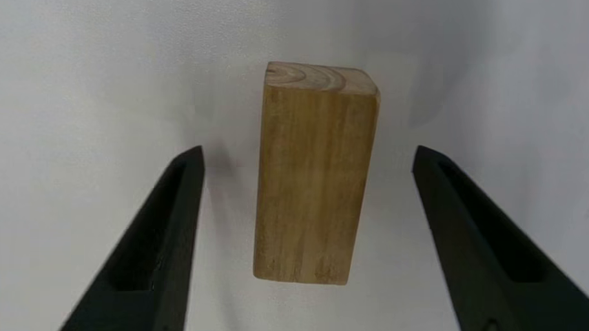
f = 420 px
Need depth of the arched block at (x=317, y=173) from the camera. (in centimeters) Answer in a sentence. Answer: The arched block at (x=317, y=173) appears at a camera distance of 11 centimeters.
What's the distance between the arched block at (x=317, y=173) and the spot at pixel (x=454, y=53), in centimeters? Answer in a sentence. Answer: The Euclidean distance from the arched block at (x=317, y=173) to the spot at pixel (x=454, y=53) measures 6 centimeters.
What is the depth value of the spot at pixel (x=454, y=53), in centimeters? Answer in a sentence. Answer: From the viewpoint of this photo, the spot at pixel (x=454, y=53) is 13 centimeters away.
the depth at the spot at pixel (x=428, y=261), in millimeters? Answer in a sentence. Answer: Along the camera's viewing axis, the spot at pixel (x=428, y=261) is 157 millimeters out.
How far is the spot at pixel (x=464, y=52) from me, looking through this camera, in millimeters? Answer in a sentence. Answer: The range from the camera to the spot at pixel (x=464, y=52) is 125 millimeters.
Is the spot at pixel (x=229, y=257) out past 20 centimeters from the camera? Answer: Nope
